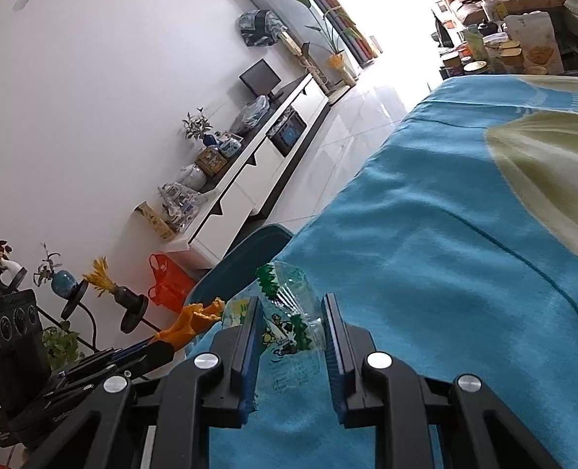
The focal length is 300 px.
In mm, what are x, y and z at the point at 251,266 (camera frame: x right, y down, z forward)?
(-57, 48, 450)

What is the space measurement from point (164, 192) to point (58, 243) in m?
0.728

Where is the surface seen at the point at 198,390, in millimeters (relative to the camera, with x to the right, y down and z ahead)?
(-23, 40, 67)

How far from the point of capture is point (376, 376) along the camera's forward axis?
0.072 meters

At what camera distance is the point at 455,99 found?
10.05 inches

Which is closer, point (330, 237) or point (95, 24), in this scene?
point (330, 237)

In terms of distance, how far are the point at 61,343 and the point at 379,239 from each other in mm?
1526

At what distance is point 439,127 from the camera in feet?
0.788

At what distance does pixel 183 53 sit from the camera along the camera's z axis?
78.82 inches

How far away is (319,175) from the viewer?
1.966 metres

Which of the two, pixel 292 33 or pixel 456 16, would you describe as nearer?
pixel 456 16

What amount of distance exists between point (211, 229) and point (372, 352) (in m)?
1.677

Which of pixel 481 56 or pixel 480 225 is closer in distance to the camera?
pixel 480 225

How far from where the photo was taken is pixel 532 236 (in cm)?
12.7

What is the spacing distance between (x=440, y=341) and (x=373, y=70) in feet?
11.247

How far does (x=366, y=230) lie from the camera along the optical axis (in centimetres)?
21.5

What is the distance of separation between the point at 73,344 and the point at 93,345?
0.582 ft

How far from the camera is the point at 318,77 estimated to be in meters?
2.797

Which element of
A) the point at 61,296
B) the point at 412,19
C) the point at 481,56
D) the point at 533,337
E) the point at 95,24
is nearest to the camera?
the point at 533,337

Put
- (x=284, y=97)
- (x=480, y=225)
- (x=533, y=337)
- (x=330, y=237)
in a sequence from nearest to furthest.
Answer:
(x=533, y=337) < (x=480, y=225) < (x=330, y=237) < (x=284, y=97)

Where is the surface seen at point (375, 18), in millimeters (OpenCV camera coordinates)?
(1062, -2657, 2886)

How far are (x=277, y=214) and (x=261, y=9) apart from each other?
2.445 meters

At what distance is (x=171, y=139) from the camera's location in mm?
1896
